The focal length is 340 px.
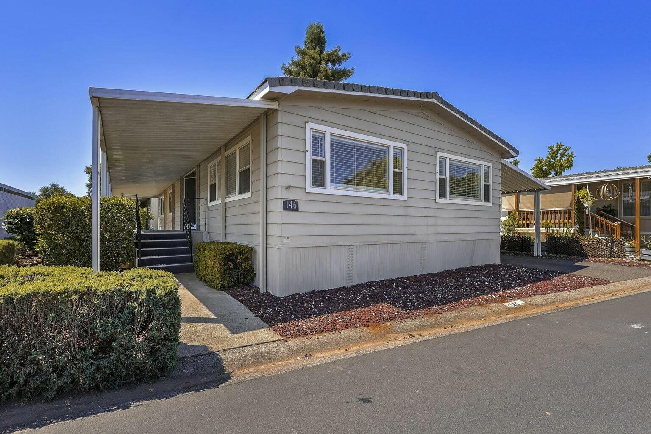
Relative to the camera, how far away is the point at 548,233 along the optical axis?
1431 cm

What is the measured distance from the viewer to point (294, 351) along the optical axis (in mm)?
3943

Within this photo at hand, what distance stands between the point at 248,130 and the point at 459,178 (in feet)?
19.2

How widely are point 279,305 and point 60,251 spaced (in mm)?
4999

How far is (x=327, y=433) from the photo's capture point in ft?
7.88

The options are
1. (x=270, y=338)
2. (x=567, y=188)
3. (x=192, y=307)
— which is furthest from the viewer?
(x=567, y=188)

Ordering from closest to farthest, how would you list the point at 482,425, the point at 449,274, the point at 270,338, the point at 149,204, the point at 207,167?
the point at 482,425
the point at 270,338
the point at 449,274
the point at 207,167
the point at 149,204

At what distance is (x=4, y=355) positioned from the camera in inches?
106

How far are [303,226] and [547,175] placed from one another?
85.0ft

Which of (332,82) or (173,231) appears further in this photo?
(173,231)

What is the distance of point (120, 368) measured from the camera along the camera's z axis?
298 cm

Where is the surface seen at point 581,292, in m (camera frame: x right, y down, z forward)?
(5.56, 1.64, 7.27)

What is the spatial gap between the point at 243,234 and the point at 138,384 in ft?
15.3

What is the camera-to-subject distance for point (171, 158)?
9.82 meters

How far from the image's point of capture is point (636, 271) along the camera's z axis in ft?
31.2

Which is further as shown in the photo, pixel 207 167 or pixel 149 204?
pixel 149 204

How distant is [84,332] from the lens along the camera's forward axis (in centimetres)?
292

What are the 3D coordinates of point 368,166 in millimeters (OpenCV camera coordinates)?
(928, -1094, 7301)

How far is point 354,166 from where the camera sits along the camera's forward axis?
7.06 metres

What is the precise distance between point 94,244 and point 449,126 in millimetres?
8434

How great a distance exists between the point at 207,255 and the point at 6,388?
184 inches

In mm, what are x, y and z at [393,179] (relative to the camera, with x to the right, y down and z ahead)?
(1571, -876, 7742)

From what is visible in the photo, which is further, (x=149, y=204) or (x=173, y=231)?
(x=149, y=204)
